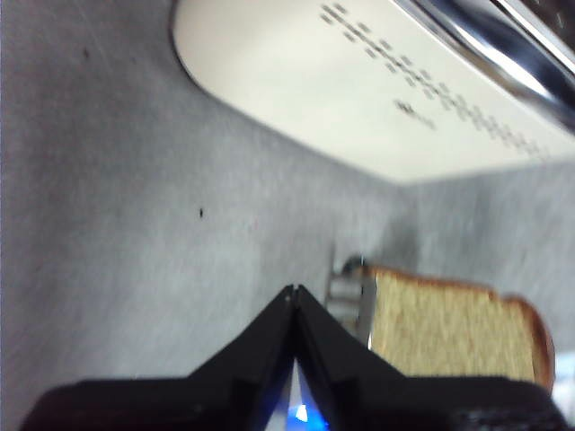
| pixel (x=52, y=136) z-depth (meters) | 0.244 |
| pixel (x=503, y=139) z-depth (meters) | 0.242 |
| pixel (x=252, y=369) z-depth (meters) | 0.081 |
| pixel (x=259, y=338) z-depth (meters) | 0.095 |
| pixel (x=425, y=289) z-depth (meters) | 0.317 |
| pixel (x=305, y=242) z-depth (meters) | 0.330 |
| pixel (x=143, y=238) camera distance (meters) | 0.266 |
